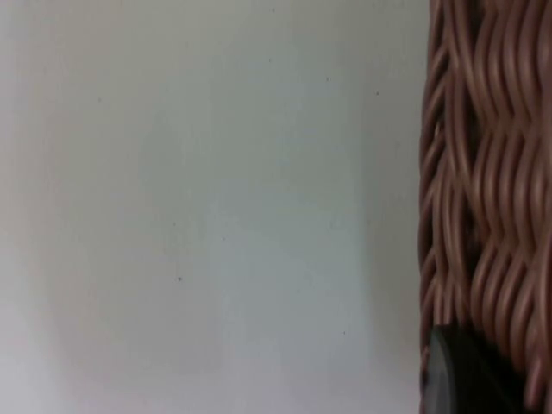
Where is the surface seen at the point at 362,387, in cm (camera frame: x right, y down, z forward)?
(4.6, 9.5, 29.4)

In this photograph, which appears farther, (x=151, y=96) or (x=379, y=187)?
(x=379, y=187)

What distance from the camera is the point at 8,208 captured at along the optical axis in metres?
0.221

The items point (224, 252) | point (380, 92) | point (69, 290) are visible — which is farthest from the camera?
point (380, 92)

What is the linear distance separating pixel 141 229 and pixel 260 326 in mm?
77

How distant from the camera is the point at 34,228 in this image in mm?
225

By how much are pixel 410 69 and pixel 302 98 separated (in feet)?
0.220

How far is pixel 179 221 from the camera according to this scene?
0.248m

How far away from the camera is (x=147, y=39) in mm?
236

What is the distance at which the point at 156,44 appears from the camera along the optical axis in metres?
0.238

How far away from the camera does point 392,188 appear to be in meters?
0.292

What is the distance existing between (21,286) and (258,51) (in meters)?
0.150

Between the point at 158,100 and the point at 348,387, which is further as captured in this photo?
the point at 348,387

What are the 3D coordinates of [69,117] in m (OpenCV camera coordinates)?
(-0.089, -0.042, 0.227)

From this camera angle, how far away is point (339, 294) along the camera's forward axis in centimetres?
28.4

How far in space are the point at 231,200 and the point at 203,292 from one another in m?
0.047

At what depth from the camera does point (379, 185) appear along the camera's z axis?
28.8cm

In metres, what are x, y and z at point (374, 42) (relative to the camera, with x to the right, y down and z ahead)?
(0.050, -0.092, 0.280)

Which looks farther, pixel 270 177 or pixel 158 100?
pixel 270 177

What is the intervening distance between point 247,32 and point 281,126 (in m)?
0.047

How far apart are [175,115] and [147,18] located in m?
0.043

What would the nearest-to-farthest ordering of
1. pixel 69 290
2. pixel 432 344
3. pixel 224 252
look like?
pixel 432 344 < pixel 69 290 < pixel 224 252

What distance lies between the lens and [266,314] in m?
0.269
